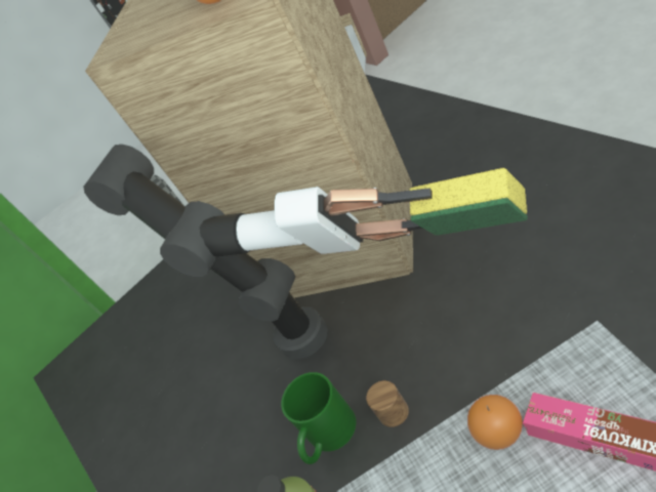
I want to know how far the cylinder at (x=387, y=404) is from the camera.
approx. 0.863 m
I want to know how far the mug at (x=327, y=423) is from the camera.
approx. 0.865 m
I want to know how far the sponge at (x=470, y=203) is from the camera.
approx. 0.653 m
I want to know how far pixel (x=221, y=334) is from the camera.
approx. 1.155 m
I want to know how far pixel (x=610, y=46) is from the camera.
approx. 2.245 m
